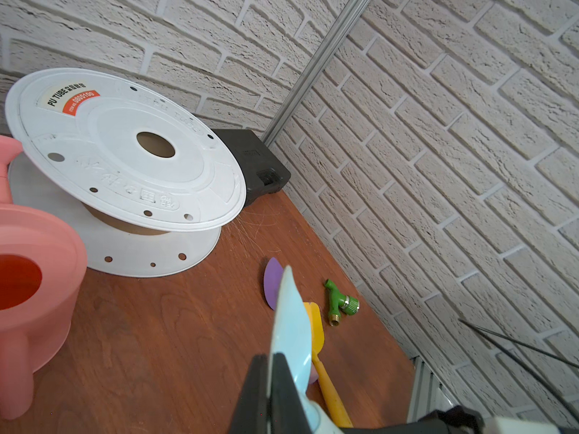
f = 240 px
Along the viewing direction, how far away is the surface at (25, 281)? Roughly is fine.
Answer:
0.16 meters.
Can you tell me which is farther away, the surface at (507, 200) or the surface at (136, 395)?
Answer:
The surface at (507, 200).
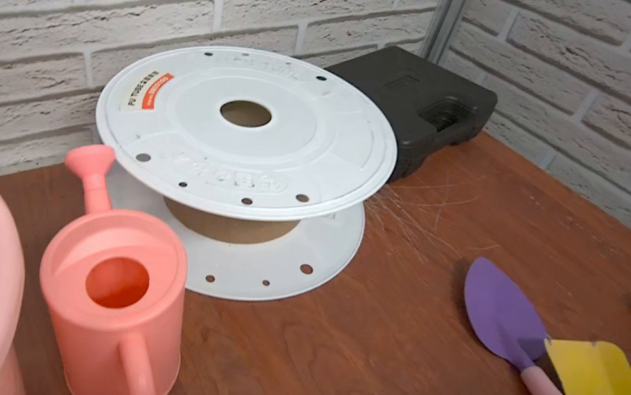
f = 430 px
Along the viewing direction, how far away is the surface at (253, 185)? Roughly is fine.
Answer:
0.36 meters.
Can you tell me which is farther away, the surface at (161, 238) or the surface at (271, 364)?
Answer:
The surface at (271, 364).
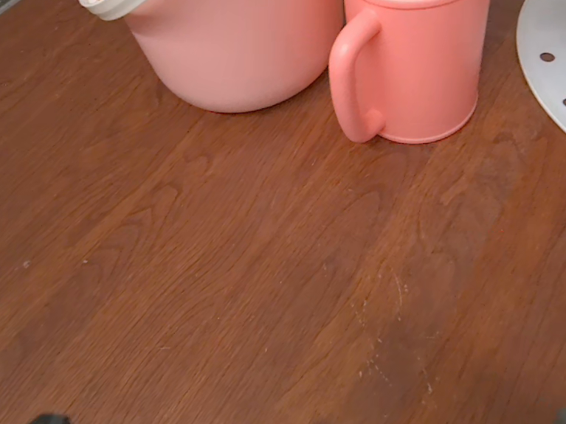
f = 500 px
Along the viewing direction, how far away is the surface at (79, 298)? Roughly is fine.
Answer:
0.35 meters.
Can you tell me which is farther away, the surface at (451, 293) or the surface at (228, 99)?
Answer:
The surface at (228, 99).
